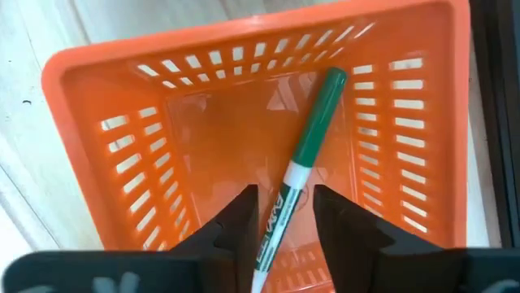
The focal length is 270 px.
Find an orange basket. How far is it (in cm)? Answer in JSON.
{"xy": [106, 150], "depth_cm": 7.8}
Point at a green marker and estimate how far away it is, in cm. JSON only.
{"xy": [302, 166], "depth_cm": 12.7}
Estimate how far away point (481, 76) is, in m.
0.136
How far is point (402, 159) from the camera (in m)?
0.106
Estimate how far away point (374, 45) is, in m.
0.100
